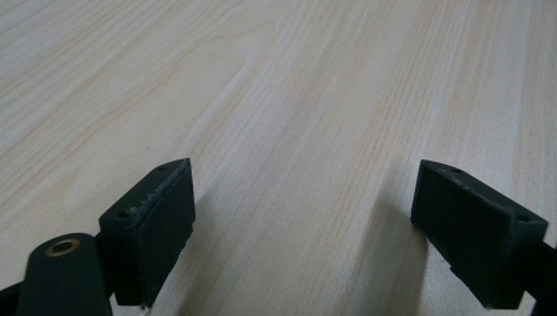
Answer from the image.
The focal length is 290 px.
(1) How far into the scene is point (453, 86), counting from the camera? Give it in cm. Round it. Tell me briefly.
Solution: The depth of point (453, 86) is 13cm.
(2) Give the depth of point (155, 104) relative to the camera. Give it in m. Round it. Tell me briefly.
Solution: Point (155, 104) is at a depth of 0.13m.
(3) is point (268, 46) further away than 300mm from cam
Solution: No
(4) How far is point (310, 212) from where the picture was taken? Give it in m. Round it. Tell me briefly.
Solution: Point (310, 212) sits 0.11m from the camera.
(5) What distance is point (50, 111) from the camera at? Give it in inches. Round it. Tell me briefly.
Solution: From where the picture was taken, point (50, 111) is about 5in away.
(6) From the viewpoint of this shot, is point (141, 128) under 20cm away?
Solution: Yes
